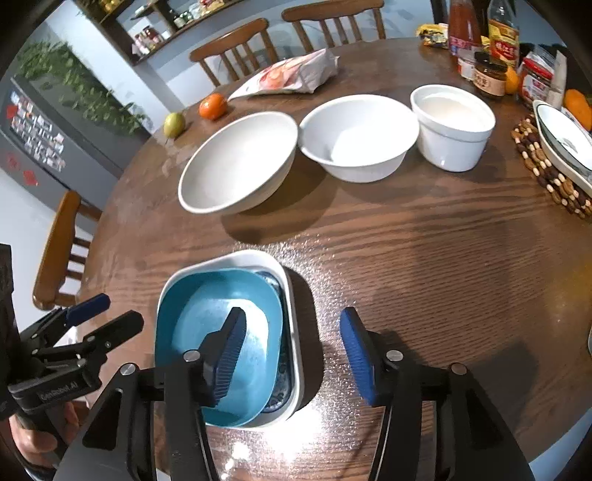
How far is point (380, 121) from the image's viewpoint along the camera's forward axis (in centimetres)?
20.7

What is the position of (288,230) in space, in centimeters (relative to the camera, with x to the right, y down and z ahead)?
(-0.6, -2.2, 22.1)

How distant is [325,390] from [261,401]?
4.9cm

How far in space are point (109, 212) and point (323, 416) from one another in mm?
655

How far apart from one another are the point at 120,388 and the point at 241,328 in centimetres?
6.5

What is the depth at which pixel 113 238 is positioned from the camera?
382mm

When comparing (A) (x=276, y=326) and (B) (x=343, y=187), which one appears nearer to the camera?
(A) (x=276, y=326)

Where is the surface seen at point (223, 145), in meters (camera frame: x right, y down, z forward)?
(-0.089, -0.136, 0.257)

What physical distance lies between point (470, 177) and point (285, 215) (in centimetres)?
20.0

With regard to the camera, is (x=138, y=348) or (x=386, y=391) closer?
(x=386, y=391)

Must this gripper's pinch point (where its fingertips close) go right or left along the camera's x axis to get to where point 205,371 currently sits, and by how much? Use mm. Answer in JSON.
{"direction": "left", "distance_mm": 33}

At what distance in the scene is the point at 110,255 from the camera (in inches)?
14.20

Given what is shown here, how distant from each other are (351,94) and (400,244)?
0.878ft

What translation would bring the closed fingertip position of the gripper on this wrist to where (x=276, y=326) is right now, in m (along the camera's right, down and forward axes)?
(-0.013, 0.016, 0.027)

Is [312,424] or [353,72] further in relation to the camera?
[353,72]

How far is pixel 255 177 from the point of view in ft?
0.858

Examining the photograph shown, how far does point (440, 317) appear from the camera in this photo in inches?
5.55

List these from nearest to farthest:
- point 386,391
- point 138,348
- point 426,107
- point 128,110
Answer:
1. point 386,391
2. point 426,107
3. point 138,348
4. point 128,110

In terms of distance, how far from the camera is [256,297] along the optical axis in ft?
0.597

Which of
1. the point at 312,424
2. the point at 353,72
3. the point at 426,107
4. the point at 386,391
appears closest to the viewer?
the point at 386,391

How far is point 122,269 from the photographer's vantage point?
12.52 inches

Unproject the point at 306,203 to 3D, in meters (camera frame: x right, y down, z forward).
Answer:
(0.013, -0.051, 0.227)

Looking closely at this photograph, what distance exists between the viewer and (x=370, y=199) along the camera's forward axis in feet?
0.666

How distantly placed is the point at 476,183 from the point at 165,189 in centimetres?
46.1

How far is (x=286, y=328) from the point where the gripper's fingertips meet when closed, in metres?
0.036

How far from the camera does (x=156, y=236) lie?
12.08 inches

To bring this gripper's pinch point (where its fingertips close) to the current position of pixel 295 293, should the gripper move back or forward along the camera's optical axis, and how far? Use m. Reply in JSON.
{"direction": "forward", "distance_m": 0.063}
